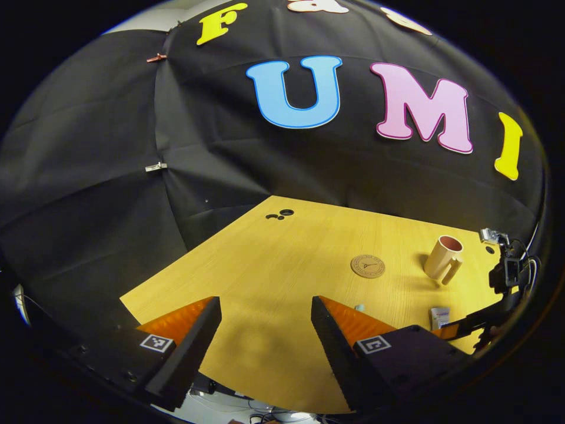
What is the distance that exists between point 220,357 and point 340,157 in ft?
2.235

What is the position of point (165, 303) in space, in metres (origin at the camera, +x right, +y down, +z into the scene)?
(-0.232, 0.209, 0.284)

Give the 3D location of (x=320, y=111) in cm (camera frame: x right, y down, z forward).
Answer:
(12.4, -35.6, 50.4)

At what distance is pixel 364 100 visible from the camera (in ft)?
1.437

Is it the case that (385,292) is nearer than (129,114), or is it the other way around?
(385,292)

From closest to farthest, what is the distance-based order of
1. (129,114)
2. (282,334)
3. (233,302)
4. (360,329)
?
(360,329), (282,334), (233,302), (129,114)

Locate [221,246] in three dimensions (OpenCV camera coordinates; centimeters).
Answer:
(-16.7, 10.7, 49.1)

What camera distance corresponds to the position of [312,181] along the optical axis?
0.701 m

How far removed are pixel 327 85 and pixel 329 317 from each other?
627mm

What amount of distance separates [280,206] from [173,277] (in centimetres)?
48.8

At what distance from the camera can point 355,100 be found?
449 millimetres

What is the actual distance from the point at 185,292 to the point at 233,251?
0.179 metres

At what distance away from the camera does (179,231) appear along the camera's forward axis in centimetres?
70.4

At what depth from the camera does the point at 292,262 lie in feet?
1.420

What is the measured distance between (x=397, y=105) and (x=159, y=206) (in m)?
0.911

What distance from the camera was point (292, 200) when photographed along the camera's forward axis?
0.790 metres

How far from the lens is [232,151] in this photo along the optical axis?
690mm

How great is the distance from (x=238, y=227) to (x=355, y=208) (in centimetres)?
45.5

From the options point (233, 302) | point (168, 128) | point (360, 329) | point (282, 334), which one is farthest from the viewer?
point (168, 128)

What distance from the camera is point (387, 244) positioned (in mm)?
483

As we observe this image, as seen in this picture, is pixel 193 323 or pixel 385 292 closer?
pixel 193 323

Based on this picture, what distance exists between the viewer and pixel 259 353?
213 mm
